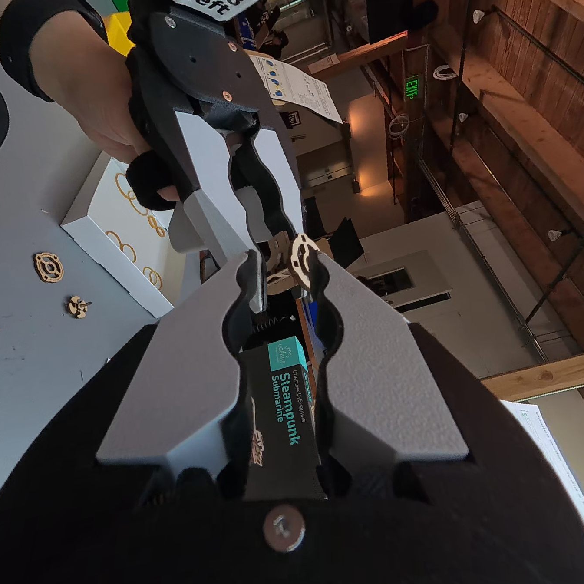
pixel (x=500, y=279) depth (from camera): 4.779 meters
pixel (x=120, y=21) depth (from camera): 0.517 meters
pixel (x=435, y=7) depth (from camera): 4.335 meters
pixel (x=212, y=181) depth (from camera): 0.164 meters
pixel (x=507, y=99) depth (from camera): 3.855 meters
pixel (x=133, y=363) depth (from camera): 0.083 meters
